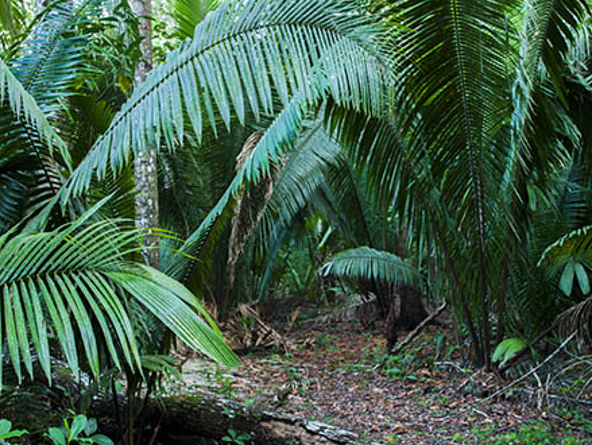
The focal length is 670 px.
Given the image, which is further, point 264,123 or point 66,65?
point 264,123

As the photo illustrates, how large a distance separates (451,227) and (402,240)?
6.99 ft

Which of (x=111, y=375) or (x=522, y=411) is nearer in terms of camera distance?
(x=111, y=375)

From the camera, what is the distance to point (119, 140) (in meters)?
2.41

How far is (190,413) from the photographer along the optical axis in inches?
129

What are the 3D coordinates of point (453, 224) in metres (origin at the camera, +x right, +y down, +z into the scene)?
(1.06, 0.01, 4.46)

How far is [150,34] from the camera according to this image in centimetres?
540

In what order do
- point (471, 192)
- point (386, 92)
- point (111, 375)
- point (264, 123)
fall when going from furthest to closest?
point (264, 123), point (471, 192), point (386, 92), point (111, 375)

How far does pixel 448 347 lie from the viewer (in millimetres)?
5439

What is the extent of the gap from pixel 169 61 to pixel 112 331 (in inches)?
42.2

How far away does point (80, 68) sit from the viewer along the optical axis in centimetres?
310

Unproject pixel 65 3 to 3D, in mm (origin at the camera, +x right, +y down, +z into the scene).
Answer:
(-1119, -1063, 3293)

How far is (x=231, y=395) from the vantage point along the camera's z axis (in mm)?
3978

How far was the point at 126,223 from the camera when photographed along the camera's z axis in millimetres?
3152

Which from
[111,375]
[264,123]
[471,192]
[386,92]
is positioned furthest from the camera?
[264,123]

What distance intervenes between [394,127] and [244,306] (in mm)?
2670

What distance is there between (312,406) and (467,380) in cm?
110

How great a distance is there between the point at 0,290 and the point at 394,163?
10.3ft

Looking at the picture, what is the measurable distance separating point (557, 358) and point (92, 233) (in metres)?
3.91

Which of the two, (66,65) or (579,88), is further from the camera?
(579,88)

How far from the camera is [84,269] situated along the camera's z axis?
1.71m

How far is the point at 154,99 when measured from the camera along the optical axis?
2.46 metres

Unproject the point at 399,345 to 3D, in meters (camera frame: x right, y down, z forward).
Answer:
(0.91, 1.08, 5.81)
